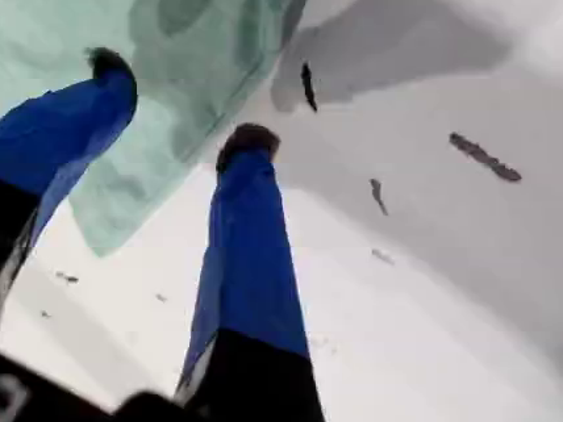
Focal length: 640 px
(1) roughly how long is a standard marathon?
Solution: A marathon is about 42.2 km, or 26.2 miles.
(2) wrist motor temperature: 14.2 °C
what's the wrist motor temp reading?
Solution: 14.2 °C
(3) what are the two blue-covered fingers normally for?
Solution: They're for gripping and holding things.
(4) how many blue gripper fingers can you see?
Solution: There are two blue gripper fingers in view.
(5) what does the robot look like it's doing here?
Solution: It looks like it's handling or wiping with a pale green cloth on a white surface.
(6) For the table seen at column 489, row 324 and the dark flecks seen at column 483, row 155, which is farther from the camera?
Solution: table
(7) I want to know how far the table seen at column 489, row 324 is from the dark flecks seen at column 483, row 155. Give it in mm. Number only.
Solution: 53
